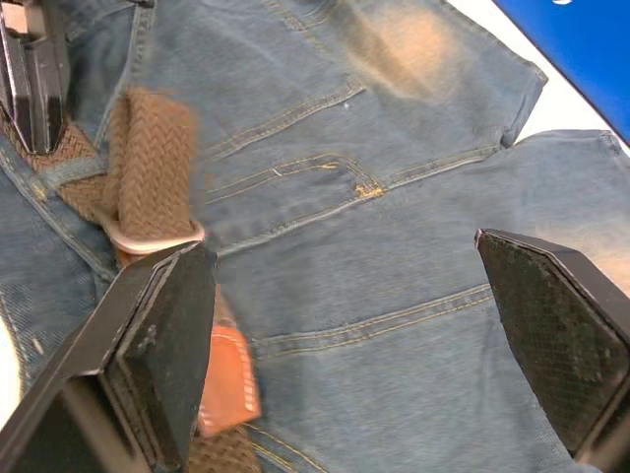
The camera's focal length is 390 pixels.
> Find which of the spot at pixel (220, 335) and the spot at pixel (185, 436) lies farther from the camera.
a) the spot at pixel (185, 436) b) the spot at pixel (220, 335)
b
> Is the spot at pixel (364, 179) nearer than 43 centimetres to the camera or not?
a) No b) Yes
b
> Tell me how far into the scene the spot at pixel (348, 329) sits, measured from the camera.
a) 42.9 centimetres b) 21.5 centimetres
b
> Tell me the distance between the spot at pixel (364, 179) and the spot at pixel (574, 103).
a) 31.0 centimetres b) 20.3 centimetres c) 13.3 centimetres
a
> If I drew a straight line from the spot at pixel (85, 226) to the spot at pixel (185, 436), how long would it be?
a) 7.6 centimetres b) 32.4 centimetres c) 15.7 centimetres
c
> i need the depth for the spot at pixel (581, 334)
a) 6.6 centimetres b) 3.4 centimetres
a
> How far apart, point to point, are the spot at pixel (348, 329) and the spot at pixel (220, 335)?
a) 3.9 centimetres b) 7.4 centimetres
b
